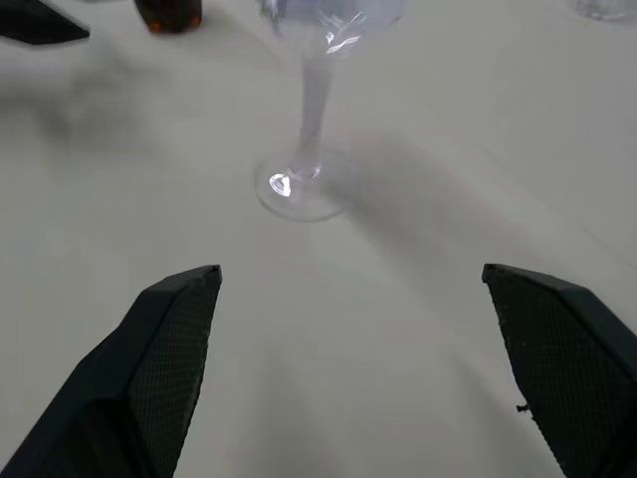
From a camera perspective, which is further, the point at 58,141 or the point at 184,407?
the point at 58,141

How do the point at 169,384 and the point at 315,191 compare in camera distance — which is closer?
the point at 169,384

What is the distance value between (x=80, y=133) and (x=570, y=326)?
0.336 meters

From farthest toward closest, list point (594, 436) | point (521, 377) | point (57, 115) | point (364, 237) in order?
point (57, 115) → point (364, 237) → point (521, 377) → point (594, 436)

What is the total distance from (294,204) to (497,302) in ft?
0.574

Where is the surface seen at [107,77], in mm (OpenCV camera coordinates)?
(-183, -146, 350)

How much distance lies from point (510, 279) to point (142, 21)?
1.423 ft

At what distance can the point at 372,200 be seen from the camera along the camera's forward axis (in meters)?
0.261

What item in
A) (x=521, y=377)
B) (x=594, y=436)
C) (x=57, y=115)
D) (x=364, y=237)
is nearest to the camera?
(x=594, y=436)

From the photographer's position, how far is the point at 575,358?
0.221 ft

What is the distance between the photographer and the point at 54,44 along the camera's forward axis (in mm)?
244

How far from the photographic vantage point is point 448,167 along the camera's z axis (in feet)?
0.935

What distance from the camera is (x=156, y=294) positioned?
0.074 m

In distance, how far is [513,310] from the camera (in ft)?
0.289

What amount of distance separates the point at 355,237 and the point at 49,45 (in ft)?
0.745

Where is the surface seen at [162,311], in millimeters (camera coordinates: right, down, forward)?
(-26, 13, 69)

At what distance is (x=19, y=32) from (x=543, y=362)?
1.036ft

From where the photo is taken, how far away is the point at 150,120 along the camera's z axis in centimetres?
31.1

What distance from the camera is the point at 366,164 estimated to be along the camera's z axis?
283mm

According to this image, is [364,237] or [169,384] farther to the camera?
[364,237]

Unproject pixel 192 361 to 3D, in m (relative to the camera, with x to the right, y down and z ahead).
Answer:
(-0.024, 0.025, 0.080)

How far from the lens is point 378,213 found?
255mm

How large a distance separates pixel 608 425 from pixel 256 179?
237mm
